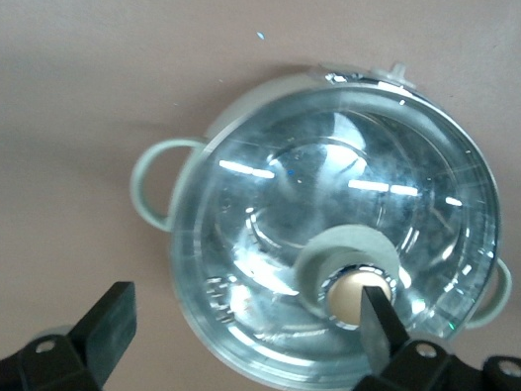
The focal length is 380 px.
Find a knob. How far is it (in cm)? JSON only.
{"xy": [349, 293], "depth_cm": 21.7}
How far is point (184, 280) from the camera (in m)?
0.270
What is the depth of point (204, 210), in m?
0.272
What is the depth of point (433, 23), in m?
0.374
